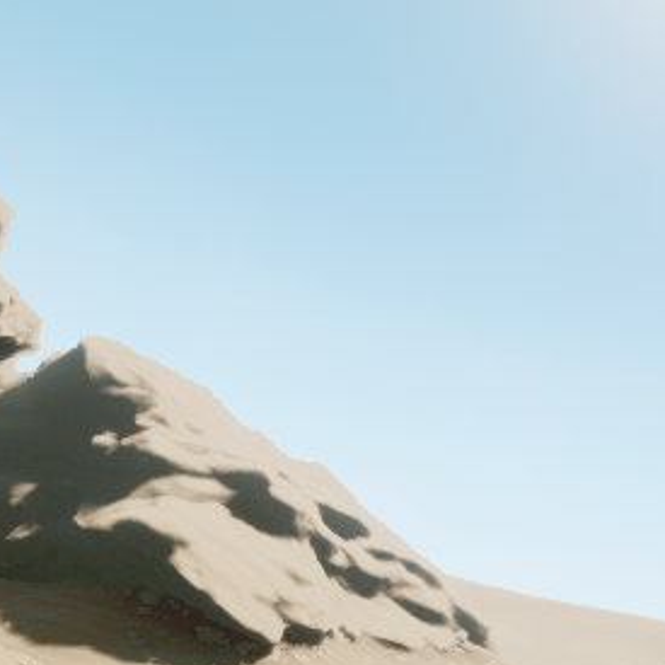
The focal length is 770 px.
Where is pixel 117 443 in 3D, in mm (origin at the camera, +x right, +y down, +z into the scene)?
(-16079, 8962, 59817)

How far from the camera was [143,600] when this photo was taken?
1812 inches

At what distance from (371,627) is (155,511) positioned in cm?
1740

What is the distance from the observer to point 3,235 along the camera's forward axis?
41.7ft

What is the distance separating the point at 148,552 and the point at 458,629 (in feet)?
88.9

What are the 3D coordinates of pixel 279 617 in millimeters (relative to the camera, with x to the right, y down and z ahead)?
(-3256, 17689, 45540)

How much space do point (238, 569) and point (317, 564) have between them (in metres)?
8.33

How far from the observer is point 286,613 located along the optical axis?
151ft

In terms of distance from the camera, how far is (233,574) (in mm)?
45893

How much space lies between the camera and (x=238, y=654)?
1677 inches

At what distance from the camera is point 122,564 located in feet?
160

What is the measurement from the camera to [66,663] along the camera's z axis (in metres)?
38.5

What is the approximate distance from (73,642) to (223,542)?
1117 centimetres

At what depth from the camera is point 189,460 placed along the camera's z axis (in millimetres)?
57424

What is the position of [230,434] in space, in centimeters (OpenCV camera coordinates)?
(-875, 951, 6891)

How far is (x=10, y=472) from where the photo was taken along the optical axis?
58455 mm
